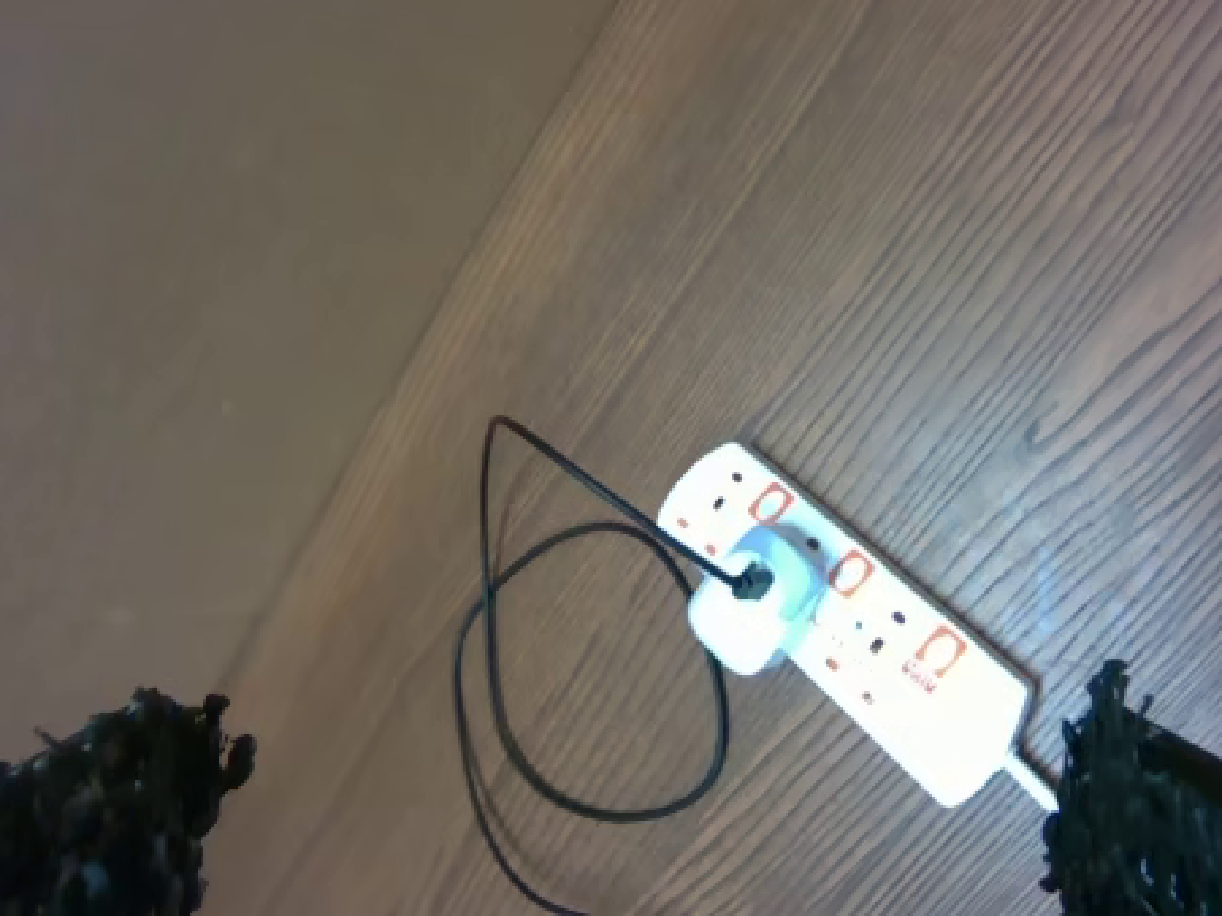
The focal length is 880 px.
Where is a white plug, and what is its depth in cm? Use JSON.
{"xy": [749, 630], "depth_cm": 41.8}
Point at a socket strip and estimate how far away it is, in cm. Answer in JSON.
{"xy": [930, 689], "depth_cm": 40.1}
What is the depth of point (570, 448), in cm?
56.6
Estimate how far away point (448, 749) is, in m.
0.60
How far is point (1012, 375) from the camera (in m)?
0.42
